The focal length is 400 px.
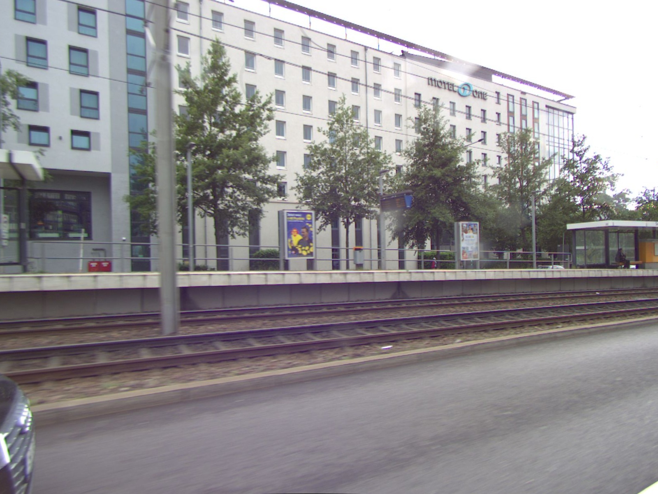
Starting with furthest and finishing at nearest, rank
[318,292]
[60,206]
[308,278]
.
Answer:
[60,206] → [318,292] → [308,278]

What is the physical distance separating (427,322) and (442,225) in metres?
23.3

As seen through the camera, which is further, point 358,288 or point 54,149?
point 54,149

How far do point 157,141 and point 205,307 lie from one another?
5.69 meters

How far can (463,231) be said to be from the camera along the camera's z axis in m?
20.8

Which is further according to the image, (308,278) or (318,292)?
(318,292)

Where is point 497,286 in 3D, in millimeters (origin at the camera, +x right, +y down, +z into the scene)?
(7994, 1806, 19546)

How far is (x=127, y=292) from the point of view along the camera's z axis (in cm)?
1139

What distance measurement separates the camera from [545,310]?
40.9ft

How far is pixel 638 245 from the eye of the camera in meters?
29.0

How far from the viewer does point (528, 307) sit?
41.7 feet

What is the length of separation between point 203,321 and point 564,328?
25.0ft

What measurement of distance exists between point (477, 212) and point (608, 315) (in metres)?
23.0

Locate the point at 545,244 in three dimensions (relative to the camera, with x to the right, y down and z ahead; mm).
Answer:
(25357, -242, 48608)

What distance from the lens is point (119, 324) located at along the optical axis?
342 inches

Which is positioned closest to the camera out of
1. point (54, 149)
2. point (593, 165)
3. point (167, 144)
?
point (167, 144)

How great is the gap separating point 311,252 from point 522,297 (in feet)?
27.4

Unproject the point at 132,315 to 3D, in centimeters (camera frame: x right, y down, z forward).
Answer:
(-506, 168, 1020)

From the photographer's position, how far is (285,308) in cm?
1228

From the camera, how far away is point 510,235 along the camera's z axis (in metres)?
47.1

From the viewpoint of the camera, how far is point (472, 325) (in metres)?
9.25

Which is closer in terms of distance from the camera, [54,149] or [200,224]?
[54,149]

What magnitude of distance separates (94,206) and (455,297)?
27.3m
